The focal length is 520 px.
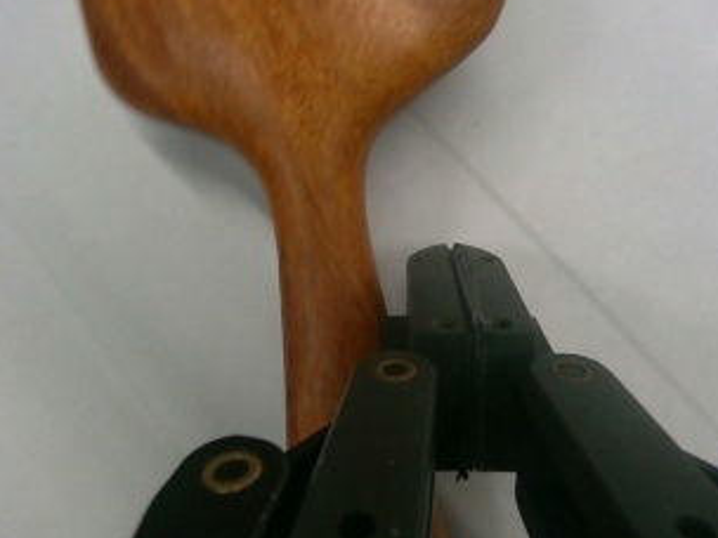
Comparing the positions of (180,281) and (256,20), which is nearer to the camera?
(256,20)

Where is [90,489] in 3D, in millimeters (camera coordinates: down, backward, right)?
(51, -125, -62)

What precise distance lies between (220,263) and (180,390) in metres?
0.031

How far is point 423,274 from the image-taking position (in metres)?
0.088

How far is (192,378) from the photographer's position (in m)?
0.123

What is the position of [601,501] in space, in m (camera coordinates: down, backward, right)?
(0.023, -0.048, 0.024)

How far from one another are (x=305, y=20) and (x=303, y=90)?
0.010 meters

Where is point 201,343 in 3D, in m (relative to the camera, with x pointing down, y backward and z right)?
(0.017, -0.124, -0.036)

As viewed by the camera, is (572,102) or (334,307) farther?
(572,102)

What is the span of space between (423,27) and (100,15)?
58mm

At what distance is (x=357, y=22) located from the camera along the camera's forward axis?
7.7 centimetres

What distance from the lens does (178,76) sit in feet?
0.273

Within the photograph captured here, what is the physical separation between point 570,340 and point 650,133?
1.95 inches

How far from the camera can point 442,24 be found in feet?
0.251

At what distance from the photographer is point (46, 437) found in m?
0.129

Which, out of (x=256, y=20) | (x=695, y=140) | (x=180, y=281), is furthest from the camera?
(x=180, y=281)

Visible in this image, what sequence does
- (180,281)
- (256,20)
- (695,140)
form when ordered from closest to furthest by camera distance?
(256,20), (695,140), (180,281)

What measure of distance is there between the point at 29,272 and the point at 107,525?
64 mm

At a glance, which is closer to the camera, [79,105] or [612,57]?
[612,57]

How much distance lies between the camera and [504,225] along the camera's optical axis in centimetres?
11.2

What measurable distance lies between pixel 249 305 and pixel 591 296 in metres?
0.077

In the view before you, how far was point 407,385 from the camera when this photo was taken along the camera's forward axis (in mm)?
66

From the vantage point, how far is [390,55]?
3.05 inches
